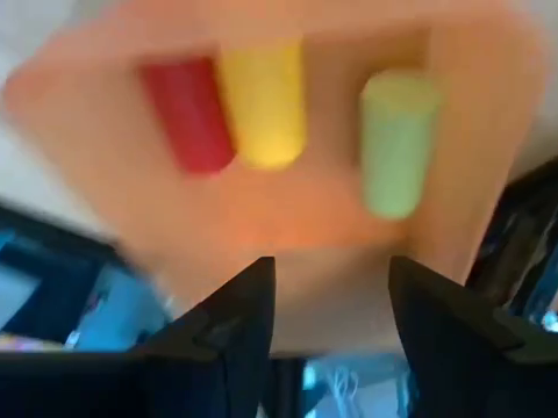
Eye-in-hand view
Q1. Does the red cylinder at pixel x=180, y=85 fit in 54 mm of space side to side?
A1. yes

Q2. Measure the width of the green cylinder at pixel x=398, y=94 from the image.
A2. 26 mm

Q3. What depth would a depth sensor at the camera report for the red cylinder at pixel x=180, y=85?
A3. 122 mm

